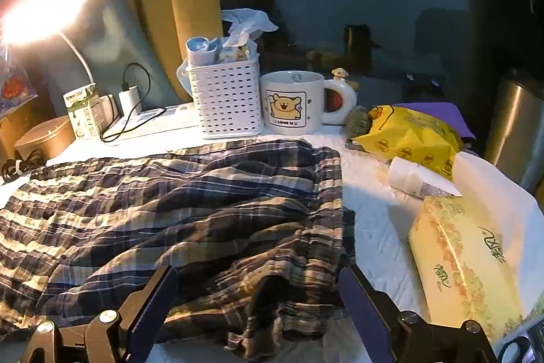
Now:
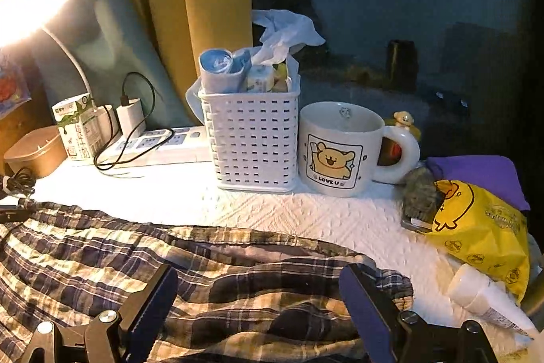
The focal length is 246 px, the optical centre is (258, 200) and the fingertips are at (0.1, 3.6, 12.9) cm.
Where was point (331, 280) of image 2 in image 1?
[279, 153]
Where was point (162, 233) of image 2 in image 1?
[165, 155]
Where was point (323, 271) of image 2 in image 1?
[273, 146]
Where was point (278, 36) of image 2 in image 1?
[241, 27]
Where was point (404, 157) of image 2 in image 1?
[344, 102]
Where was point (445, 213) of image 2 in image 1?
[374, 126]
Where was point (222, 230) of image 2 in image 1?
[207, 146]
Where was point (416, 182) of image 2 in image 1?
[353, 114]
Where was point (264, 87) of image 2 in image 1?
[231, 59]
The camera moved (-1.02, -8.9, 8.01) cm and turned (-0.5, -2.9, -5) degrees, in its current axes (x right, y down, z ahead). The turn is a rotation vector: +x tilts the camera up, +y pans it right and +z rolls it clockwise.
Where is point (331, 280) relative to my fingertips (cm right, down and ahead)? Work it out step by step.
Match in image 1: (279, 153)
Lens distortion: small
Corrected for the turn = (279, 153) rotated by (0.5, 2.9, 5) degrees = (296, 153)
Disparity in y = 153 - 280 = -127 px
Pixels from centre = 153 - 200 = -47 px
Depth = (focal length · move down - pixels from centre · move ahead) / disparity = (246 · (-8.9) - (-47) · 8.01) / (-127) = (-2189.4 - (-376.47)) / (-127) = -1812.93 / (-127) = 14.3 cm
Right of the camera ≈ 4.6 cm
Down from the camera ≈ 5.0 cm
Offset = (right, down, depth) - fingertips = (4.6, 5.0, 14.3) - (0.1, 3.6, 12.9) = (4.5, 1.4, 1.4) cm
Would the fingertips close on that exact spot? maybe
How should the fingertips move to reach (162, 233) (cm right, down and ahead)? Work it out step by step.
Match in image 1: (165, 155)
Lens distortion: too large to triangulate
Estimated depth ≈ 18.7 cm
Right of the camera ≈ -7.8 cm
Down from the camera ≈ 2.7 cm
Offset = (right, down, depth) - fingertips = (-7.8, 2.7, 18.7) - (0.1, 3.6, 12.9) = (-7.9, -0.9, 5.8) cm
Would the fingertips close on that exact spot? no
